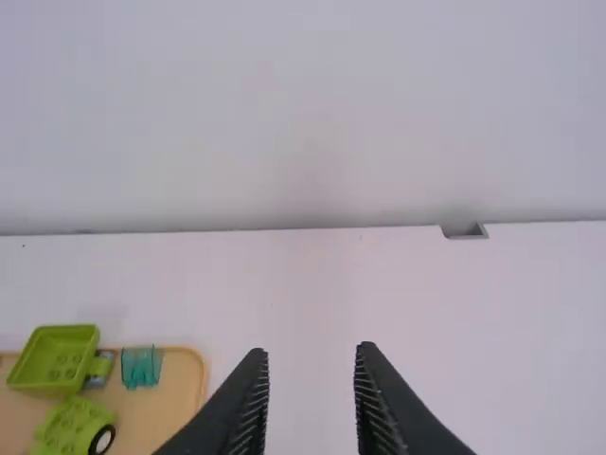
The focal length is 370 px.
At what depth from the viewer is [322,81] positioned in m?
0.434

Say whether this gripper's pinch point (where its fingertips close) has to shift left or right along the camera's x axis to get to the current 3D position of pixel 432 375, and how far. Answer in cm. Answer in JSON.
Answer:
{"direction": "right", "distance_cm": 12.9}

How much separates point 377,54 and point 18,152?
1.555 ft

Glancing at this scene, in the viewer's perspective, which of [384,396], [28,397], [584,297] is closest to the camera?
[384,396]

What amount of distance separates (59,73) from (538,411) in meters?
0.630

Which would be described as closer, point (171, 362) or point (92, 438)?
point (92, 438)

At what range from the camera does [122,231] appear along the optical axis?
58.3cm

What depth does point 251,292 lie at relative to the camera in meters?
0.472

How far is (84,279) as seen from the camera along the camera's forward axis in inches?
19.12

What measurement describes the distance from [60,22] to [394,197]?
1.494 ft

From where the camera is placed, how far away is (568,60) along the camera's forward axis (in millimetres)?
421

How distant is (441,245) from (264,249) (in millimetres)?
254

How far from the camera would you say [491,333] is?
430 mm

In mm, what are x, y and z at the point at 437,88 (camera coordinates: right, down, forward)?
(152, -171, 442)

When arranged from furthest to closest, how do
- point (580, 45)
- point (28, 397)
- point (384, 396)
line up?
point (580, 45) → point (28, 397) → point (384, 396)

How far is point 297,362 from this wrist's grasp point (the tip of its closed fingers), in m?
0.328

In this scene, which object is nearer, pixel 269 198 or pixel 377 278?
pixel 377 278

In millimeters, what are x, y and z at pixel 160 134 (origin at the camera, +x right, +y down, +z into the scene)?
(-193, -124, 472)

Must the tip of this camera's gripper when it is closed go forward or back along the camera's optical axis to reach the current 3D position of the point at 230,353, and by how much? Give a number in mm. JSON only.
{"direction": "forward", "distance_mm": 317}

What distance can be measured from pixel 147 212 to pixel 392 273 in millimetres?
373

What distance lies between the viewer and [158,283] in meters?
0.481

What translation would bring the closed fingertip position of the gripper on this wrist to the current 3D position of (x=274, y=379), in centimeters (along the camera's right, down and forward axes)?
(-4.0, 12.2, 29.5)

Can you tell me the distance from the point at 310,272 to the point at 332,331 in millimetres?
93

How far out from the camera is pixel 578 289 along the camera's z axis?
476 mm

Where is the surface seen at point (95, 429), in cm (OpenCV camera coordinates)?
(-19.1, 17.5, 32.3)

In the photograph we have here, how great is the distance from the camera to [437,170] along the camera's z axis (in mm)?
521
